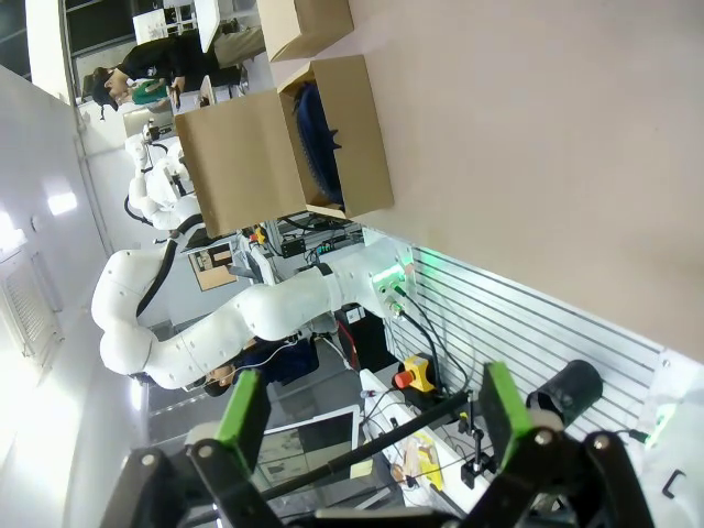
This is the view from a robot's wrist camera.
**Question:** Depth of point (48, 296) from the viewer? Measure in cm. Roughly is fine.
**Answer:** 275 centimeters.

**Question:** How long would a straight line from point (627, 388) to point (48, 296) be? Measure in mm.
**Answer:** 3823 millimeters.

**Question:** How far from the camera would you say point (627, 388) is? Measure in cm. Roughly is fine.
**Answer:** 44 centimeters.

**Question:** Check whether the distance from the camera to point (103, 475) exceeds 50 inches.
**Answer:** Yes.

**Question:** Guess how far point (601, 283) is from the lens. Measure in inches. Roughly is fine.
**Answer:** 12 inches.

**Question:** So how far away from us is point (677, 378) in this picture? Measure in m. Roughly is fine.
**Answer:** 0.35 meters.

